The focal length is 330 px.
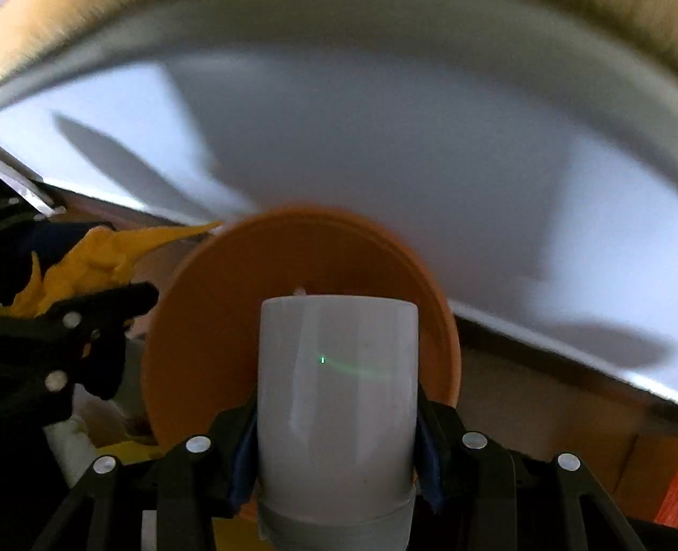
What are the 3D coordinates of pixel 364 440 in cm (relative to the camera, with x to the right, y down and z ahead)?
(0.6, 3.7, 6.7)

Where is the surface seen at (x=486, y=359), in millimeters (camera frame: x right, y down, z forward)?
(196, 108, 392)

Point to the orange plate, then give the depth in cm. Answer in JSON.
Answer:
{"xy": [207, 331], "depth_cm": 28.8}

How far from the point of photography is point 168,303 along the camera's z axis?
237 millimetres

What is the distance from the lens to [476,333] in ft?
1.30

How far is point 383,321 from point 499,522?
52 mm

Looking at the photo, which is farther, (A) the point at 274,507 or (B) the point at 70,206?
(B) the point at 70,206

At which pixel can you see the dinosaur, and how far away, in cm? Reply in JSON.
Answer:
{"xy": [84, 262], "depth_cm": 12.7}

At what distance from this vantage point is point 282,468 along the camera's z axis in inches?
2.71

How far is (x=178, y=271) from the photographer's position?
0.784 feet

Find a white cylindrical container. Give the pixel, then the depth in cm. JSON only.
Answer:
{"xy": [335, 385], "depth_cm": 7.1}

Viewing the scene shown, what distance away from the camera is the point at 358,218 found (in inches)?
9.28

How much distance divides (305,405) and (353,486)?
22 millimetres

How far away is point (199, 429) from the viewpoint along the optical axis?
24.3cm

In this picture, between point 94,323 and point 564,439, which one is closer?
point 94,323

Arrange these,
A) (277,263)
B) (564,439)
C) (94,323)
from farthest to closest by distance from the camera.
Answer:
(564,439)
(277,263)
(94,323)

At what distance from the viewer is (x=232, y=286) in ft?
0.96

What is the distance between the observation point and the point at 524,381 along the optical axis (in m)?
0.38

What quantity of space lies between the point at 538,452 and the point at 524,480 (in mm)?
423
